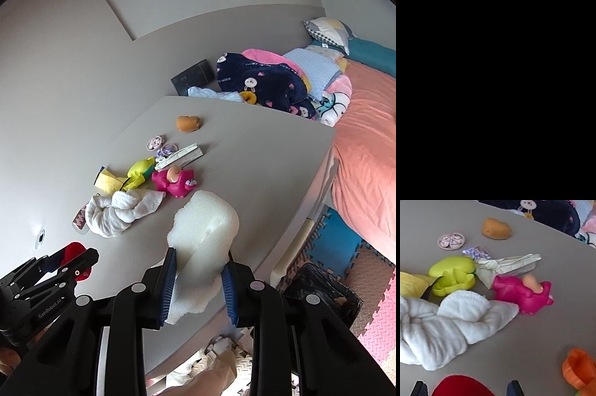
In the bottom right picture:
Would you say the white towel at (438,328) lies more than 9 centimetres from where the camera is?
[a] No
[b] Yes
b
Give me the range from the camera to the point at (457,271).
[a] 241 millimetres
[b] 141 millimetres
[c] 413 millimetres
a
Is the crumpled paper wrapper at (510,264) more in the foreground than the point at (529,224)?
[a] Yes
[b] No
a
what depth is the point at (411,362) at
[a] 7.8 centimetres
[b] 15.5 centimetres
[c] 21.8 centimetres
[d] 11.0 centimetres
b
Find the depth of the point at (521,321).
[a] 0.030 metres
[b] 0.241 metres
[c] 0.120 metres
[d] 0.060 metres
b
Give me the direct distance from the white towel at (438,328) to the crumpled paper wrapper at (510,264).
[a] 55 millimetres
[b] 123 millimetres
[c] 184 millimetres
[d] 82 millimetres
b
